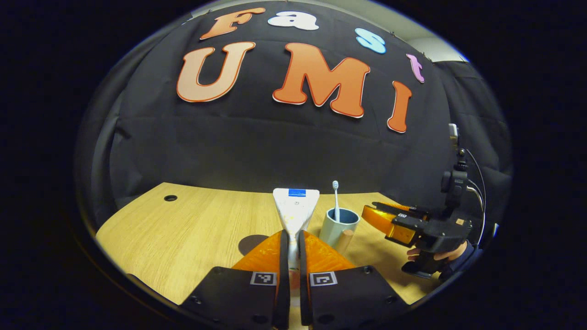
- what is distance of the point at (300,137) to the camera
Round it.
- About 56 centimetres.
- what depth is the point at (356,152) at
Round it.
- About 63 centimetres.
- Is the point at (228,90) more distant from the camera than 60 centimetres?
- No.
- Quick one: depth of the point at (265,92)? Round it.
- About 46 centimetres.
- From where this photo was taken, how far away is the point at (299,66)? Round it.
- About 43 centimetres.
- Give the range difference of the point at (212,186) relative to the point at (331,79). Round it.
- About 11 centimetres.
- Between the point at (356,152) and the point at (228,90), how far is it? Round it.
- About 61 centimetres.
